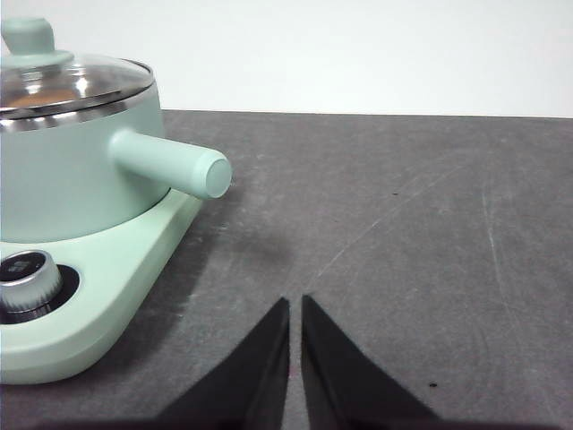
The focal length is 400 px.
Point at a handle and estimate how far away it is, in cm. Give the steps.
Location: (171, 166)
Edge pixels: (164, 184), (175, 141)
Apparent size = √((175 − 164)² + (184 − 141)²) = 44 px
Real size ≈ 2.9 cm
Depth = focal length × real size / apparent size = 400 × 2.9 / 44 = 26.4 cm
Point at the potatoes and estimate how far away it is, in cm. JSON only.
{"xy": [50, 96], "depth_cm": 25.1}
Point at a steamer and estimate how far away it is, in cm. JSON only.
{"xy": [72, 179], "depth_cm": 26.8}
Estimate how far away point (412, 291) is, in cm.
32.2
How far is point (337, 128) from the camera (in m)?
0.656
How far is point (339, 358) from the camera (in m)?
0.085
